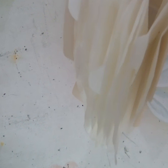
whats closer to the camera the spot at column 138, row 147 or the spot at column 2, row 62 spot at column 138, row 147
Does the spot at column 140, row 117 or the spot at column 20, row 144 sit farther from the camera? spot at column 20, row 144
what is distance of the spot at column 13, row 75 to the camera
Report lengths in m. 0.226
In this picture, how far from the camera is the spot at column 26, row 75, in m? 0.222
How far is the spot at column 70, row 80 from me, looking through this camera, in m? 0.210
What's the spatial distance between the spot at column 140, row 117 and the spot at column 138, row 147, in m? 0.034
